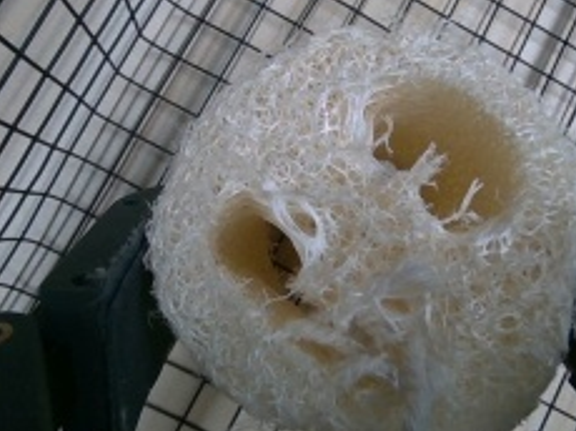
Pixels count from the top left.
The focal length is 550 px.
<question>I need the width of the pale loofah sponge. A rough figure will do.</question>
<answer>6 cm</answer>
